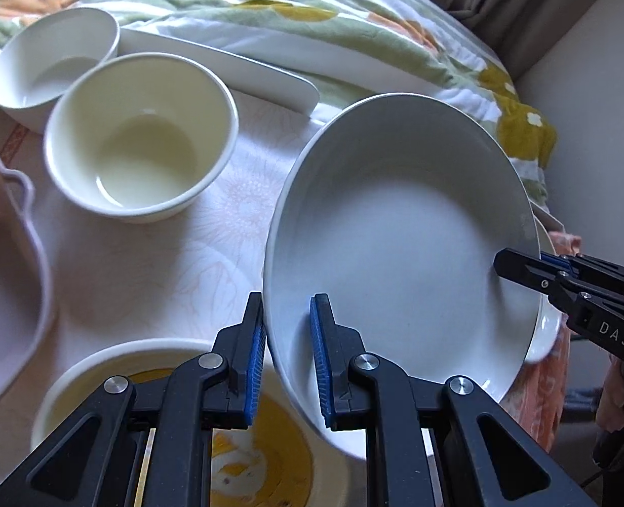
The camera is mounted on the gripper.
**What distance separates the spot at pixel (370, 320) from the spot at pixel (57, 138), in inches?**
7.9 inches

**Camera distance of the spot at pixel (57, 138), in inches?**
5.0 inches

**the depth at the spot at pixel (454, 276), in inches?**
6.6 inches

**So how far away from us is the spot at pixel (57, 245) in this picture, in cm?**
16.0 centimeters

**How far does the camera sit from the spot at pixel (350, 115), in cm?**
11.9 centimeters

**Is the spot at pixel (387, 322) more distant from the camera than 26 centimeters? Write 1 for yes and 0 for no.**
0

